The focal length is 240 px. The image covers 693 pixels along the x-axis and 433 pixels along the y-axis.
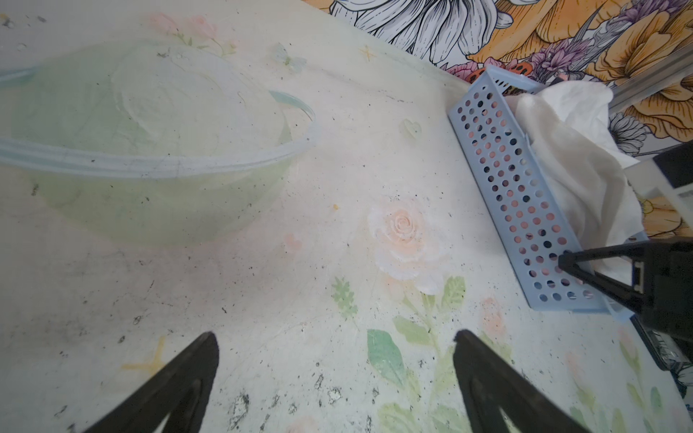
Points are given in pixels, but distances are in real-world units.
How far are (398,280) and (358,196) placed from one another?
0.09 metres

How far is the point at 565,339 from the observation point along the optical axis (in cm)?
33.8

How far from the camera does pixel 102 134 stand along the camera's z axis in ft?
0.61

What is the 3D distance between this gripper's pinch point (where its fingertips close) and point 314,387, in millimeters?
119

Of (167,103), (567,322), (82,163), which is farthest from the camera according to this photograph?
(567,322)

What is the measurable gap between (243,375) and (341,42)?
40.0cm

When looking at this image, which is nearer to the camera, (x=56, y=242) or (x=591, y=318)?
(x=56, y=242)

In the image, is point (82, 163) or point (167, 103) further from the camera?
point (167, 103)

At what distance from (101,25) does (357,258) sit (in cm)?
30.4

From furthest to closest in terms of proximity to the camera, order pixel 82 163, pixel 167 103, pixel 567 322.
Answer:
pixel 567 322
pixel 167 103
pixel 82 163

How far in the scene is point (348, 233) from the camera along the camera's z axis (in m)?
0.25

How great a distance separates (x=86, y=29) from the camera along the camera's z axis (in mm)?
209

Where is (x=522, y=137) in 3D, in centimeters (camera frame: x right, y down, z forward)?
(25.1, -9.0, 33.0)

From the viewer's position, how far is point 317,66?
0.32m

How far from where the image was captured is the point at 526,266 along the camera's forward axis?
331 millimetres

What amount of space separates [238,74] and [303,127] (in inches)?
3.35

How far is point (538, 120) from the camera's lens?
0.33 m

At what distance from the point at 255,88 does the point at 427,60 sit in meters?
0.38

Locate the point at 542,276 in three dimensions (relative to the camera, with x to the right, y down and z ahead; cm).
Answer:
(26.5, 8.2, 31.4)

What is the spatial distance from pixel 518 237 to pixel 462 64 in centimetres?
34.9

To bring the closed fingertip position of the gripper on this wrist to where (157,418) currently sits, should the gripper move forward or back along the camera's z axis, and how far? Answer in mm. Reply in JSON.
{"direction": "back", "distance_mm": 29}

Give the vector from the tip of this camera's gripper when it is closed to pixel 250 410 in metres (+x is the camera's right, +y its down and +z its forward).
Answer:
(-0.058, 0.076, 0.069)

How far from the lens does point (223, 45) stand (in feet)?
0.88

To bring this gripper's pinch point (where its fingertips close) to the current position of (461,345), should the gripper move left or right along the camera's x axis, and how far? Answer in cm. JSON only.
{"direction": "right", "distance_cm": 4.7}

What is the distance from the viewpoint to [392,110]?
1.173 feet

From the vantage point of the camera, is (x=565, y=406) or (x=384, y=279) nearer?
(x=384, y=279)

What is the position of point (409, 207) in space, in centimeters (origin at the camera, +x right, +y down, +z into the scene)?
(8.8, -0.1, 29.9)
